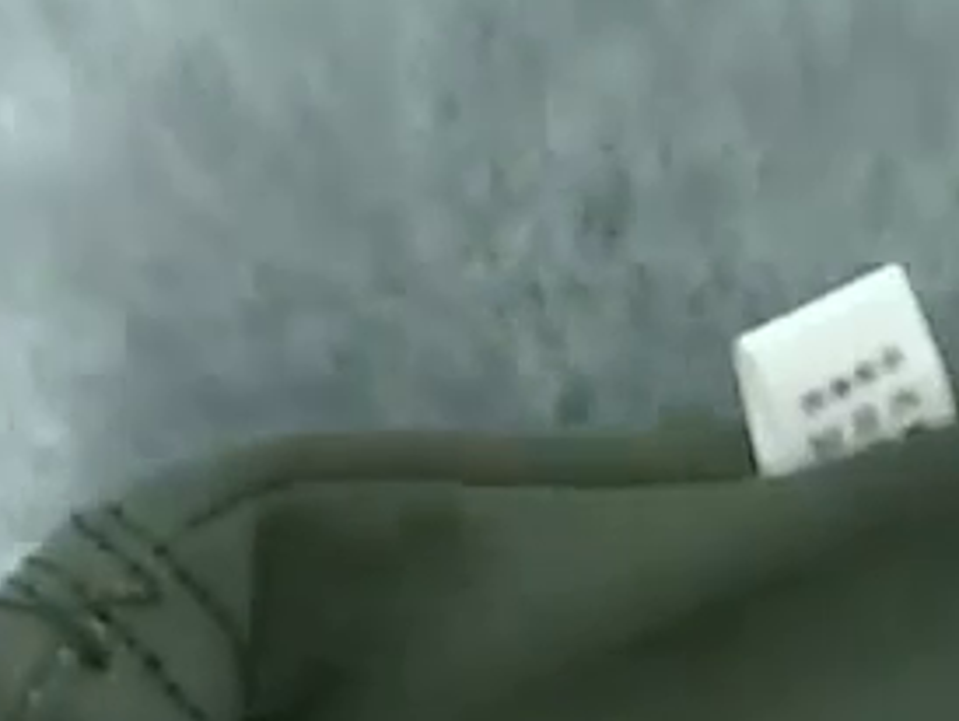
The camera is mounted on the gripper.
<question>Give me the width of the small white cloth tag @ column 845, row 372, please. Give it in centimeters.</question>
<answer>About 1.7 cm.</answer>
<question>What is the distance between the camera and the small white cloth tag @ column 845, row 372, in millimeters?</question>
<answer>About 138 mm.</answer>
